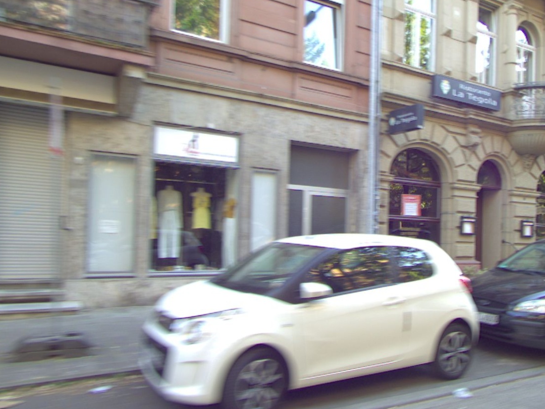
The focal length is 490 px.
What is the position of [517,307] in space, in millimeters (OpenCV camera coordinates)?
(3004, 1211, 5737)

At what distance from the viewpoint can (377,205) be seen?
36.6 ft

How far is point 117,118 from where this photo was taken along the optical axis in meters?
8.55

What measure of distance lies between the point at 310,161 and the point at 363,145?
133cm

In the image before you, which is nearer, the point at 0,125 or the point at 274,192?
the point at 0,125

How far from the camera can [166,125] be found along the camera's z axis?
8.90 meters

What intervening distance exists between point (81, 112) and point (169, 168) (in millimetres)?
5896

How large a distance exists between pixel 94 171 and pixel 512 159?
36.0ft

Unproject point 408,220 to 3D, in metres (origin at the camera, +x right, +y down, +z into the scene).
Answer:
(3.81, 0.44, 13.36)

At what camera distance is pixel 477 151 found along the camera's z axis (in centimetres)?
1271

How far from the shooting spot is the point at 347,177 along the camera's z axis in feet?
36.3

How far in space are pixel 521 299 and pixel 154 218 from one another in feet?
21.7

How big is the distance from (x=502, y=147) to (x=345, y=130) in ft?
17.4

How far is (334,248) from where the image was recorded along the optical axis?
4649 mm

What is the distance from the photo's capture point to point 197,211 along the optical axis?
389 inches

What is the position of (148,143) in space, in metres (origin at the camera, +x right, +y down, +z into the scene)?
(-2.16, -1.03, 8.81)

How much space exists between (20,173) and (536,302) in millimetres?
7802

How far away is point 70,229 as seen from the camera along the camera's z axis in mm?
8155

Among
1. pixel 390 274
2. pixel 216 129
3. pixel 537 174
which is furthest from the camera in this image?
pixel 537 174

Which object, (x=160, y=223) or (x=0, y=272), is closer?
(x=0, y=272)

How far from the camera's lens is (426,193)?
1293cm

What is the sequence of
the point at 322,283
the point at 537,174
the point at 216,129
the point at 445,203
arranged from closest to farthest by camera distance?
the point at 322,283 < the point at 216,129 < the point at 445,203 < the point at 537,174

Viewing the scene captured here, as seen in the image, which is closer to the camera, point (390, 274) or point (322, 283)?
point (322, 283)
